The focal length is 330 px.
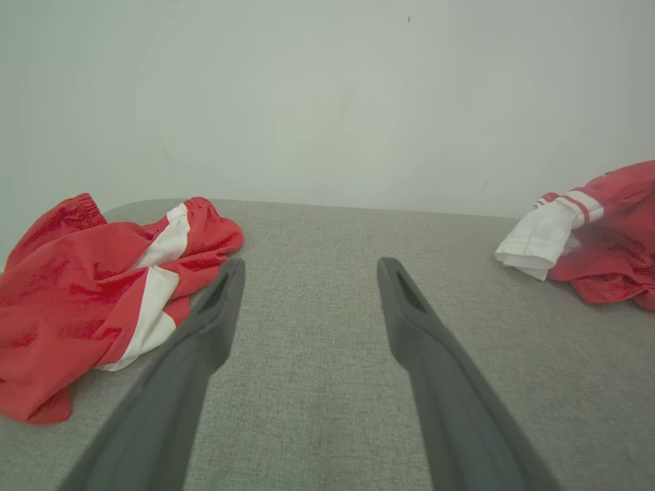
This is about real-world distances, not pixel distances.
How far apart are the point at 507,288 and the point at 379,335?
141mm

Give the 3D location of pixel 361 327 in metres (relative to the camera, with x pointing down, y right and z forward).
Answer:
(0.063, 0.027, 0.250)

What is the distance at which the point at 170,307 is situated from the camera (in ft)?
0.783

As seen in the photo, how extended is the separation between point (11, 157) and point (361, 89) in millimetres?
678

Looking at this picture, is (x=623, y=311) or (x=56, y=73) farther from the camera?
(x=56, y=73)

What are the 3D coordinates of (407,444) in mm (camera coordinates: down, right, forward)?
(114, 46, 182)

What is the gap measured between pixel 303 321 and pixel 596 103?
0.625 m

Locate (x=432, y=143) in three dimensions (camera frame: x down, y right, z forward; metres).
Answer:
(-0.177, 0.183, 0.586)

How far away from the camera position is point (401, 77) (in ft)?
1.771

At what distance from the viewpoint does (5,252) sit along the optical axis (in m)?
0.680

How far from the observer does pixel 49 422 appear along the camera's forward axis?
171mm

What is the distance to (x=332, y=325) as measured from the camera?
251mm

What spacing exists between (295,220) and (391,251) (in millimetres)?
129

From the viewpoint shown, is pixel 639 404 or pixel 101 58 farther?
pixel 101 58

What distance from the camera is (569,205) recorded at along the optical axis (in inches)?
11.58

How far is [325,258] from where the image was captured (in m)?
0.331

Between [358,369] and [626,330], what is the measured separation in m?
0.227

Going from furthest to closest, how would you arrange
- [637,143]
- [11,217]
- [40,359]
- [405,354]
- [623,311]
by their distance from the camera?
[11,217] → [637,143] → [623,311] → [40,359] → [405,354]

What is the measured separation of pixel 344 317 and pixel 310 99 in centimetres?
42.3

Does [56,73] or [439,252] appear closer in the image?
[439,252]

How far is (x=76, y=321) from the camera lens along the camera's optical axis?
0.654 ft

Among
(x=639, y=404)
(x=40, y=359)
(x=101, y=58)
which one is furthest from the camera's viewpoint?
(x=101, y=58)

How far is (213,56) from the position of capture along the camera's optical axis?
525 millimetres
